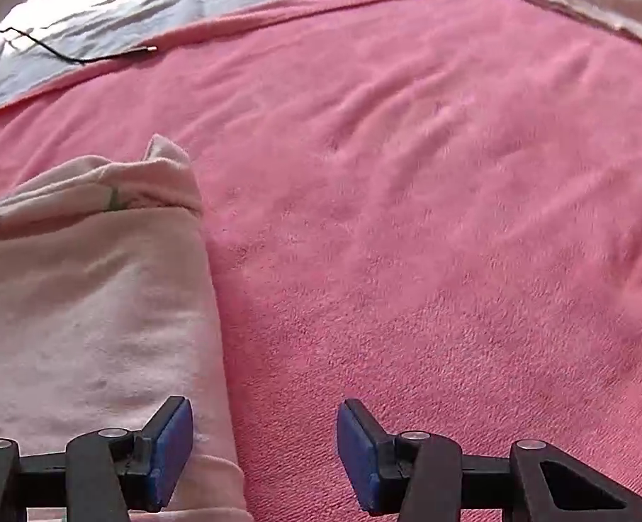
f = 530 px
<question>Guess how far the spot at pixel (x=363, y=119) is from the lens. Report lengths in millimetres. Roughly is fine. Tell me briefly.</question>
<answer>Close to 304 mm.</answer>
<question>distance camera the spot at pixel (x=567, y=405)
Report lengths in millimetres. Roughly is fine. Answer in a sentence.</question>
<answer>It's 189 mm away.</answer>
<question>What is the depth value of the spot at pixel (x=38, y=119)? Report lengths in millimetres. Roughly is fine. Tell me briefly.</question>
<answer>About 367 mm from the camera.</answer>
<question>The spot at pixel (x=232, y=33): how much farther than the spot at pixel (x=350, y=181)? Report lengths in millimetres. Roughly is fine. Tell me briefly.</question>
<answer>Around 118 mm, I think.</answer>
